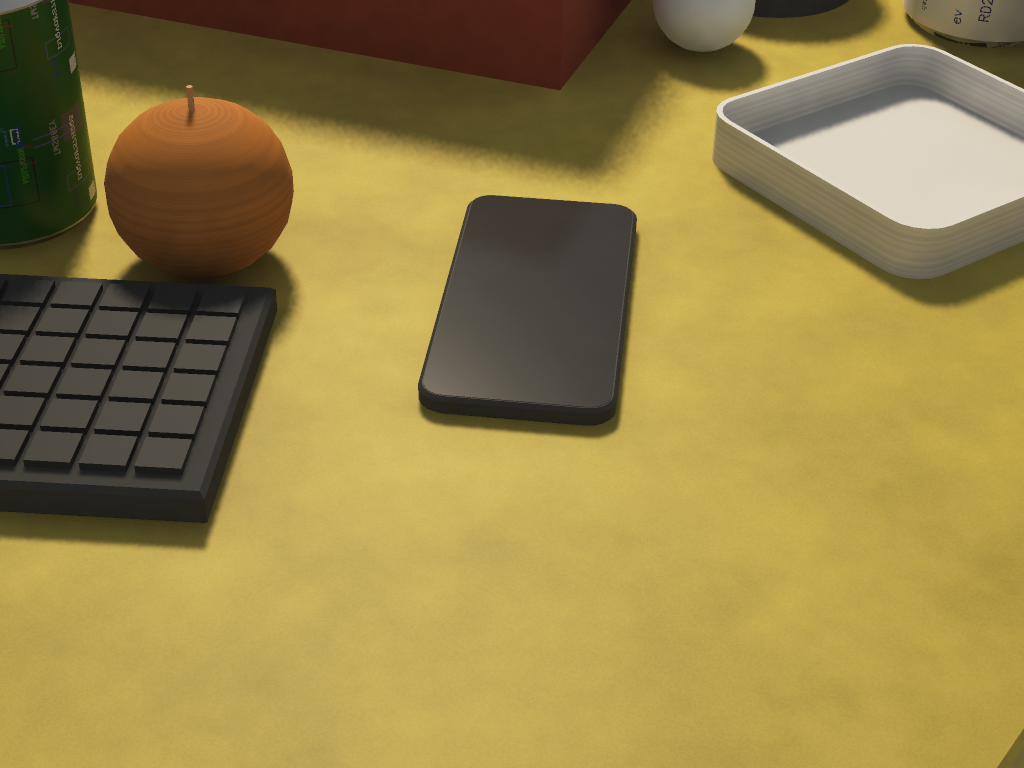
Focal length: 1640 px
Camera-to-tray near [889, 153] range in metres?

Roughly 0.772 metres

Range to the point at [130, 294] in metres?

Roughly 0.637 metres

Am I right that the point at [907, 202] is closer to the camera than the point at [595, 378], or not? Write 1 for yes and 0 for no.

0

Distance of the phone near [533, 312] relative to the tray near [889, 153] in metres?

Roughly 0.225 metres

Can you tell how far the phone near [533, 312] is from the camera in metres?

Roughly 0.647 metres

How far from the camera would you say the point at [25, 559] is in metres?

Roughly 0.538 metres

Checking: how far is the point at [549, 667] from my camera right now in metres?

Roughly 0.503 metres

